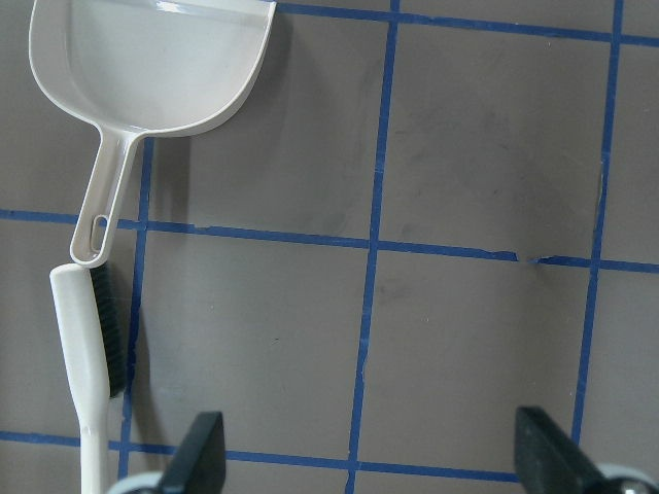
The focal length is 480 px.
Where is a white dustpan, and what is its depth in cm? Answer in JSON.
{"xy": [140, 69], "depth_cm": 49.7}
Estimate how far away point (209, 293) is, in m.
0.505
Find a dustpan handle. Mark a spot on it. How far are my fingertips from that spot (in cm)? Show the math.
Where the fingertips would meet: pixel (367, 422), depth: about 16.0 cm
Dustpan handle: pixel (106, 189), depth: about 45.4 cm
Forward = object depth - fingertip depth = 45.4 - 16.0 = 29.4 cm
Right of the fingertips: about -23.0 cm
Down from the fingertips: about -11.2 cm
Distance = sqrt(forward^2 + right^2 + down^2) = sqrt(29.4^2 + (-23.0)^2 + (-11.2)^2) = 39.0 cm
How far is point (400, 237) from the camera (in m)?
0.506
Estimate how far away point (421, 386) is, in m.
0.511
